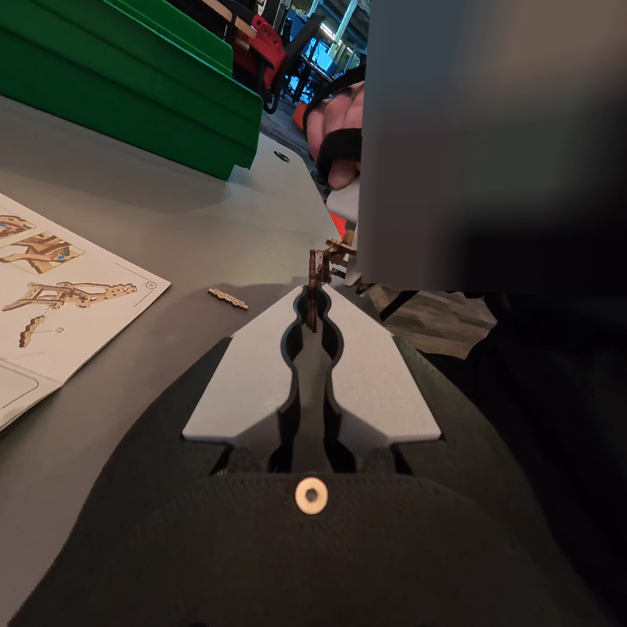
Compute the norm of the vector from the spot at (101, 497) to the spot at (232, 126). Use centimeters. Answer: 33.7 centimeters
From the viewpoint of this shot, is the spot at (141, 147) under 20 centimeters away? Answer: no
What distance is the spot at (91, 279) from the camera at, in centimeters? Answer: 16.3 centimeters
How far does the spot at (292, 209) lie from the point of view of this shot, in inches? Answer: 15.3 inches
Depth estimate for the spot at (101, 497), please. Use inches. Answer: 2.1 inches
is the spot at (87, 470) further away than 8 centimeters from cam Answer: yes
